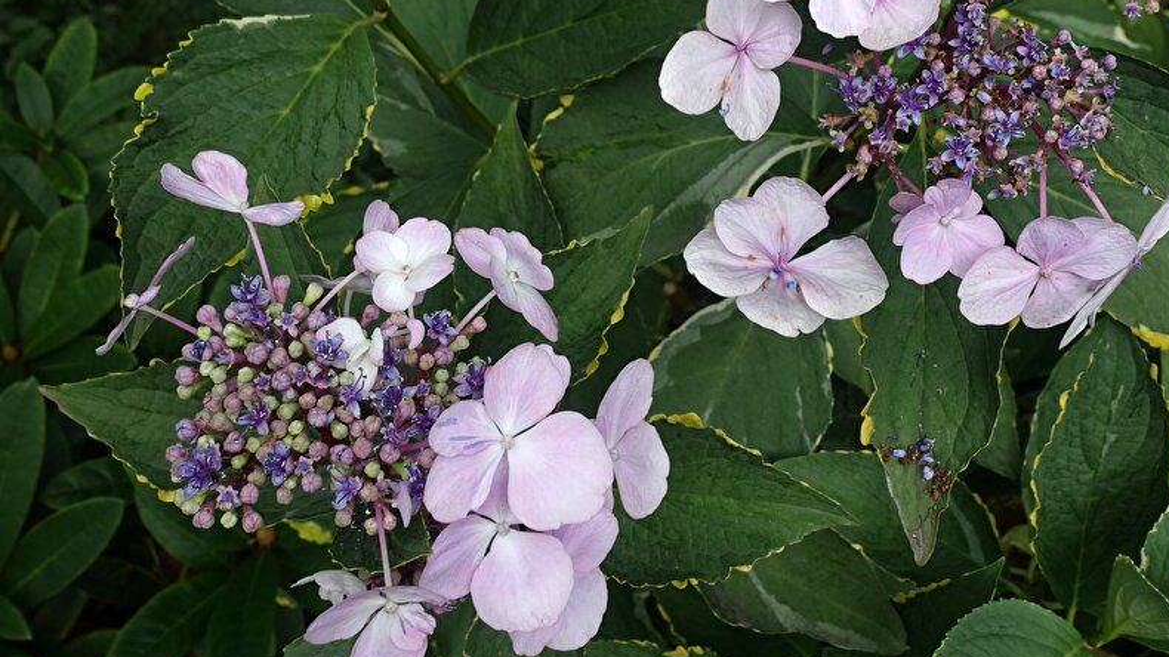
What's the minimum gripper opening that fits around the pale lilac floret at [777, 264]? 1.6in
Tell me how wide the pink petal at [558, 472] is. 0.9in
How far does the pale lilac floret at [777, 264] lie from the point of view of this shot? 15.5in
